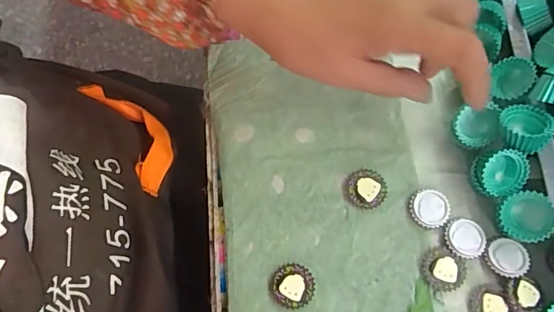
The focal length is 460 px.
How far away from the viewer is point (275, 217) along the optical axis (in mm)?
323

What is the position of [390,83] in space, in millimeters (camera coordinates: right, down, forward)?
(72, -46, 290)

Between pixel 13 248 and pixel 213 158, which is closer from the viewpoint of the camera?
pixel 13 248

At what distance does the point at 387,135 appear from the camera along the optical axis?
34.0cm

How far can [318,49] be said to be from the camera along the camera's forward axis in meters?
0.27

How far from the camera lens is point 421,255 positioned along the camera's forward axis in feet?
1.03

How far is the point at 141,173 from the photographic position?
370 millimetres

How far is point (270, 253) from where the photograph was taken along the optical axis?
0.32m

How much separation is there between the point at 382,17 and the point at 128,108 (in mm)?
238

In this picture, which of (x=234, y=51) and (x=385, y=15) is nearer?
(x=385, y=15)

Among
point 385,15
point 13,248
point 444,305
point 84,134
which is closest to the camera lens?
point 13,248

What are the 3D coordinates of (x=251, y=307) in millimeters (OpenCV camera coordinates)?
(-17, 100, 303)

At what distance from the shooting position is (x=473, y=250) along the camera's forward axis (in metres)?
0.31

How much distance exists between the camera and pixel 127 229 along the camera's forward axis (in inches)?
12.52

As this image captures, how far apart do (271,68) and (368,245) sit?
6.00 inches

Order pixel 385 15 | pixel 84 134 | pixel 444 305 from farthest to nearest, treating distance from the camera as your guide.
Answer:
1. pixel 84 134
2. pixel 444 305
3. pixel 385 15

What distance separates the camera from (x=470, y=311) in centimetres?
30.2

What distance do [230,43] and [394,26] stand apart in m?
0.15

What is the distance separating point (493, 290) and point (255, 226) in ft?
0.54

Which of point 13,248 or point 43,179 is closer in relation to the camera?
point 13,248

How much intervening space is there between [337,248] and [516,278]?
4.64 inches

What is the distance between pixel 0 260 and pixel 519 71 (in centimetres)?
34.9

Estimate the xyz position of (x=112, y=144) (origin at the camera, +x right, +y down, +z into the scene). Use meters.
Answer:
(-0.129, -0.009, 0.358)
